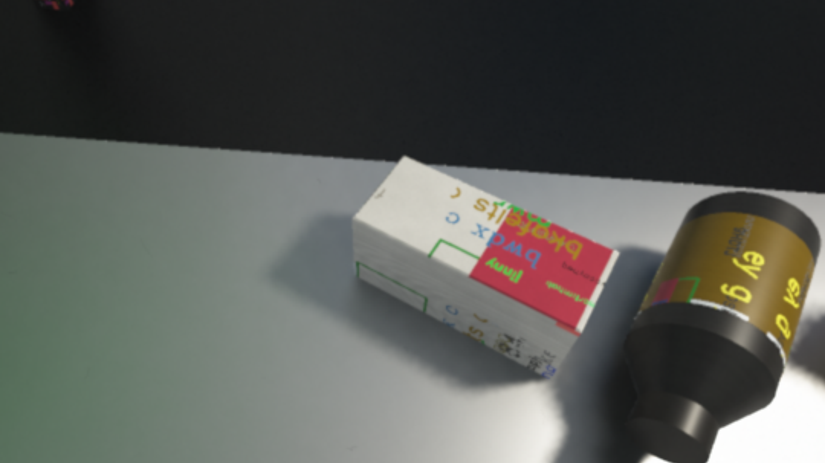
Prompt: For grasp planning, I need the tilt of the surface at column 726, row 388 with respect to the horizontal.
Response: 40 degrees.

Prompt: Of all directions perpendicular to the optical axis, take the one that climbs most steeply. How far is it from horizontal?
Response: 37 degrees.

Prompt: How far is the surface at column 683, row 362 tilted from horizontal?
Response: 42 degrees.

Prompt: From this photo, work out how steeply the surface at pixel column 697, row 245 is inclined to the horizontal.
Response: 49 degrees.

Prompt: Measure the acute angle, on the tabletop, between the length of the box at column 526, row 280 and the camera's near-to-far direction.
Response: 65 degrees.

